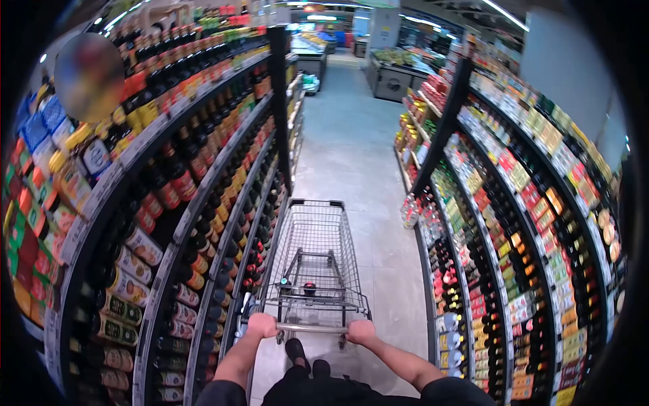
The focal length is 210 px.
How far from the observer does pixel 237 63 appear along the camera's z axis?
2.354 ft

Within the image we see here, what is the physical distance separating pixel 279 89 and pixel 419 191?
1666mm

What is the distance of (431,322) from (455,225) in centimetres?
81.9

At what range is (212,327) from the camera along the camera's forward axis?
2.433ft

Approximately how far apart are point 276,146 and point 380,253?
51.18 inches

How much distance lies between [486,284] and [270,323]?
1184mm

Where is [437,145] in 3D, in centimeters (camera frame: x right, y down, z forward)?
(106.6, -56.2, 160.5)

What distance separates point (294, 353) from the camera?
3.944ft

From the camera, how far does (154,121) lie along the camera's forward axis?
1.185 ft

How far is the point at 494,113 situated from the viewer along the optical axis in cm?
87.3

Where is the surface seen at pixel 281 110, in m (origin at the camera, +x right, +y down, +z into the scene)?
(-0.317, -0.789, 1.543)

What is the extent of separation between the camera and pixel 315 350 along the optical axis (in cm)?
127.9

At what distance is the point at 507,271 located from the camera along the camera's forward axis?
723 mm

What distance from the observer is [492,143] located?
90.8cm

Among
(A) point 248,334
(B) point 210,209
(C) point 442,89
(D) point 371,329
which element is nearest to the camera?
(A) point 248,334

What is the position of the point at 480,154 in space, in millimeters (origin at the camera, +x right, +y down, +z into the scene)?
(1079, -358, 1055)

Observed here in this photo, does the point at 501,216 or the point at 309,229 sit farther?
the point at 309,229

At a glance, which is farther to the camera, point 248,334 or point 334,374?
point 334,374

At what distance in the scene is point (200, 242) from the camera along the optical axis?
70.0 centimetres

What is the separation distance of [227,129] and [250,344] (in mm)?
830

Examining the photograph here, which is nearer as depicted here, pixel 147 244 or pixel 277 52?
pixel 147 244

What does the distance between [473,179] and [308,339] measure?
5.416ft

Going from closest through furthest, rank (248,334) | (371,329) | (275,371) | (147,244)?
(147,244) < (248,334) < (371,329) < (275,371)
